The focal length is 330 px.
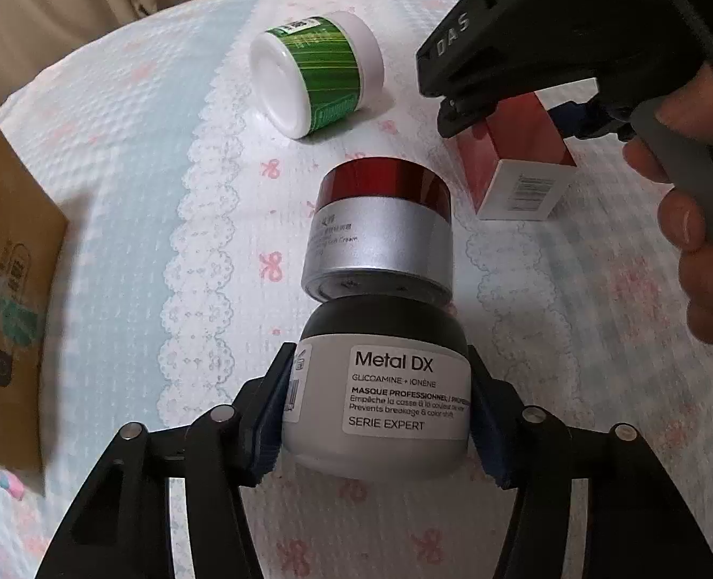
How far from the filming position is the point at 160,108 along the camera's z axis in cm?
19.8

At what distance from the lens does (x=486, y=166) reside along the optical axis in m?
0.13

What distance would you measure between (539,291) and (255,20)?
0.41 meters

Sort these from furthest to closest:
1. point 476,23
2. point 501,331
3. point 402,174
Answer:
point 501,331 → point 402,174 → point 476,23

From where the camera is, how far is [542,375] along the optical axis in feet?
0.40

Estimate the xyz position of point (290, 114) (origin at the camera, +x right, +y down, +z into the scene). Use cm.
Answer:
(-3.8, -9.7, 16.5)

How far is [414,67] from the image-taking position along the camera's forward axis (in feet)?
0.72

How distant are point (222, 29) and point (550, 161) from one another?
385 mm

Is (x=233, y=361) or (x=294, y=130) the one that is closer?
(x=233, y=361)

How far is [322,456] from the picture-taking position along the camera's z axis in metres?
0.08

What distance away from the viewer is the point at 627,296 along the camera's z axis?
0.13m

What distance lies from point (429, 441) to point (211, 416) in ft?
0.19

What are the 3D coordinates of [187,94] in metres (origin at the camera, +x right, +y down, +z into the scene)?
(-0.138, -0.152, 0.204)

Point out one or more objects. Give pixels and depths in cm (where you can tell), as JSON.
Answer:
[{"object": "brown cardboard box", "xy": [0, 288]}, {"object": "green-banded white jar", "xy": [321, 80], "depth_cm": 14.7}, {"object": "white Metal DX jar", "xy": [380, 401], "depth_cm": 7.9}, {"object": "red box", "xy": [519, 155], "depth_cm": 11.8}, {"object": "red lid", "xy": [385, 181], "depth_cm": 10.2}]

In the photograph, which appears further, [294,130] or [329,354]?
[294,130]

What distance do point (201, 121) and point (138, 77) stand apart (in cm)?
17.1

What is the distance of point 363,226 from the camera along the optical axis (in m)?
0.10

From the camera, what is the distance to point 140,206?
153mm
